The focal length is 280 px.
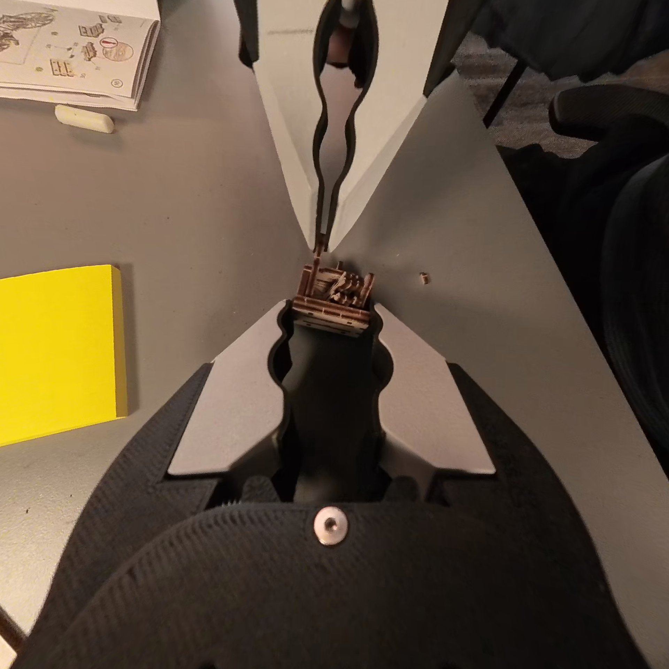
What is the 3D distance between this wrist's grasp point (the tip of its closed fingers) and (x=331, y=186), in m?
0.09

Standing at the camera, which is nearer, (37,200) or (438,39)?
(438,39)

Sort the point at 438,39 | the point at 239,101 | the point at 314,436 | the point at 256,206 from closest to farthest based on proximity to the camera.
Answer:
the point at 438,39, the point at 314,436, the point at 256,206, the point at 239,101

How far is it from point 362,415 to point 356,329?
0.145ft

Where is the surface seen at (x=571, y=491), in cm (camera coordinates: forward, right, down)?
(14.1, 11.9, 7.9)

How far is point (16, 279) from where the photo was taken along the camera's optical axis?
0.442 feet

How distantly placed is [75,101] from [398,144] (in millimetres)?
212

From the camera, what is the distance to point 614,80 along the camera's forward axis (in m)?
1.37

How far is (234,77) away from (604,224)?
337mm

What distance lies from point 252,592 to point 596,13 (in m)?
0.36

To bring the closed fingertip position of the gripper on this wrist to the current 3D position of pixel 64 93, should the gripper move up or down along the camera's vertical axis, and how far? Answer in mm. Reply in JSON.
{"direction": "up", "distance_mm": 134}

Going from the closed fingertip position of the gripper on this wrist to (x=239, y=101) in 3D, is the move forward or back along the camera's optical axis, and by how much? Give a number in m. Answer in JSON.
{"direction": "forward", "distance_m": 0.041}

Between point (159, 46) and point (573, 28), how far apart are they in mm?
297

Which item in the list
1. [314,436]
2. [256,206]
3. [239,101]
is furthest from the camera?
[239,101]

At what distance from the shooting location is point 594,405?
15.7 cm

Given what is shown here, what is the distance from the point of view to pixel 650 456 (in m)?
0.15

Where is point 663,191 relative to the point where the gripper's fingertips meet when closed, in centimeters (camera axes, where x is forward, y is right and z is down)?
(6.0, 24.8, -9.3)

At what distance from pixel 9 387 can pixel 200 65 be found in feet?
0.76

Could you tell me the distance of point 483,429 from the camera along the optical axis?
72 mm

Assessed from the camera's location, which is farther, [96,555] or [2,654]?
[2,654]

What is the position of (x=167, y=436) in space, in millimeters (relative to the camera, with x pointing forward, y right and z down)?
(70, -41, 25)

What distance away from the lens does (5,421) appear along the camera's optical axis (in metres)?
0.12

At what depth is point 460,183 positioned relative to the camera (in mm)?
195

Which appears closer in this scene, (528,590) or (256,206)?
(528,590)

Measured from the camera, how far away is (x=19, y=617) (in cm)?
10.5

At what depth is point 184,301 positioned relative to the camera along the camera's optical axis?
0.15m

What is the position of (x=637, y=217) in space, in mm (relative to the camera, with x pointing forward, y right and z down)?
(230, 248, -95)
